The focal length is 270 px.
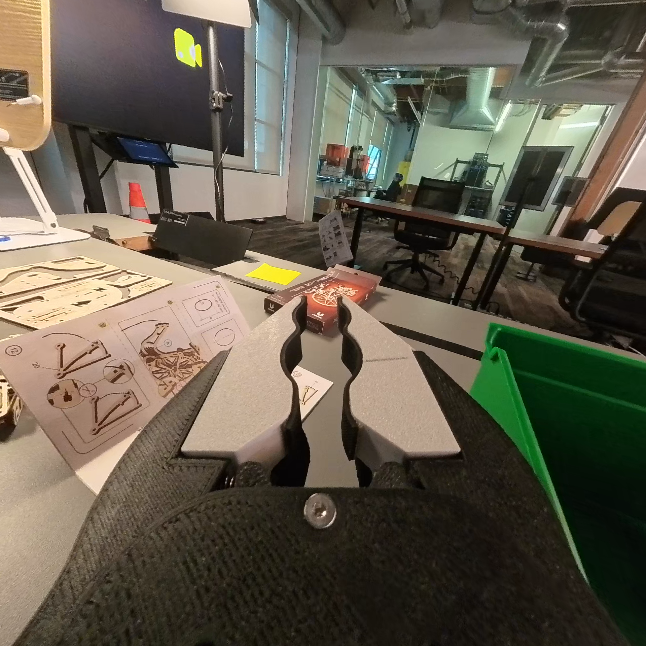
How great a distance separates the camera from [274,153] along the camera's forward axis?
464.2 centimetres

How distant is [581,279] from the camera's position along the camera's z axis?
1.577 m

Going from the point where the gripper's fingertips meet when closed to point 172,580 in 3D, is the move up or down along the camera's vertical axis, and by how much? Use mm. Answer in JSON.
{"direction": "down", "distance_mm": 54}

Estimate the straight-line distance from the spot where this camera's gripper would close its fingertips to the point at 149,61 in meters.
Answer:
1.979

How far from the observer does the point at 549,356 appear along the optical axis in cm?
16.2

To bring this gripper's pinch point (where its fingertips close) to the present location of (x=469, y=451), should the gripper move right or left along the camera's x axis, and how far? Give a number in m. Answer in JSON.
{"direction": "right", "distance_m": 0.035}

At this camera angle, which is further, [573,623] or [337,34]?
[337,34]

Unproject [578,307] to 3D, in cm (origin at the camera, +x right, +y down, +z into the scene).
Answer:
(137.7, -8.4, 146.2)

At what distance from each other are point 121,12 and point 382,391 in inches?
79.91

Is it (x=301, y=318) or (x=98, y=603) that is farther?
(x=301, y=318)

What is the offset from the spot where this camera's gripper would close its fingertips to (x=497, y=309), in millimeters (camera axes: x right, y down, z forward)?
(1592, -114, 2324)

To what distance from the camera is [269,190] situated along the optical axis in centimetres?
474.9

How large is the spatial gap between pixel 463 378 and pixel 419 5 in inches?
193.22

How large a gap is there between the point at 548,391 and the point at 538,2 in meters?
4.991

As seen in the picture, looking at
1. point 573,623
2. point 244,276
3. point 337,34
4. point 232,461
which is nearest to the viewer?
point 573,623

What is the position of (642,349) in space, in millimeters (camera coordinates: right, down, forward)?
(2327, 195, 1974)

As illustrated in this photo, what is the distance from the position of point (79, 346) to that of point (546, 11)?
536.0 centimetres

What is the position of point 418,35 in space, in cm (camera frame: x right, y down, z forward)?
(129.3, -390.8, 368.8)

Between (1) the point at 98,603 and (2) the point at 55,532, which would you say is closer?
(1) the point at 98,603

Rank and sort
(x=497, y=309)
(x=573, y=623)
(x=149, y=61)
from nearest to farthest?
(x=573, y=623), (x=149, y=61), (x=497, y=309)

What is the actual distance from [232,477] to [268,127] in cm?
540.5

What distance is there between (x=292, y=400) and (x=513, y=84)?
5.995m

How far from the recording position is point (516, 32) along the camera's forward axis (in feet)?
10.788

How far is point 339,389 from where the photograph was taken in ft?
0.822

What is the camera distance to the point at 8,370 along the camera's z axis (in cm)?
15.4

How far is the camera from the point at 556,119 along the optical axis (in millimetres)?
4452

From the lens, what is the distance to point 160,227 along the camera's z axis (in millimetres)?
625
